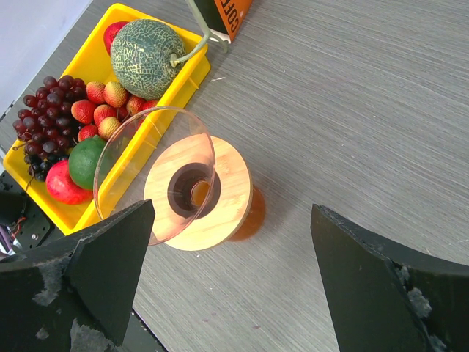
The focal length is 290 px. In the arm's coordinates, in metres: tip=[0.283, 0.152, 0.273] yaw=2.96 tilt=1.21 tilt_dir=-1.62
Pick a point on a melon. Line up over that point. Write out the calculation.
Melon: pixel (143, 45)
Spot straight below the gripper: (294, 245)
Gap right in the image ≈ -0.180 m
Gap up in the image ≈ 0.271 m
Image right, in the arm's axes = (cos(yaw), sin(yaw)) = (cos(2.96), sin(2.96)) = (-0.984, 0.181)
Image up, in the arm's axes = (-sin(yaw), cos(yaw)) = (-0.181, -0.984)
Move = gap right * image right + gap up * image up = -0.180 * (-0.984, 0.181) + 0.271 * (-0.181, -0.984) = (0.128, -0.299) m
New position = tip + move = (0.283, 0.152) + (0.128, -0.299) = (0.411, -0.147) m
Distance to move = sqrt(0.128^2 + (-0.299)^2) = 0.325 m
Lined up before moving (within 0.02 m)? 0.325 >= 0.02, so no
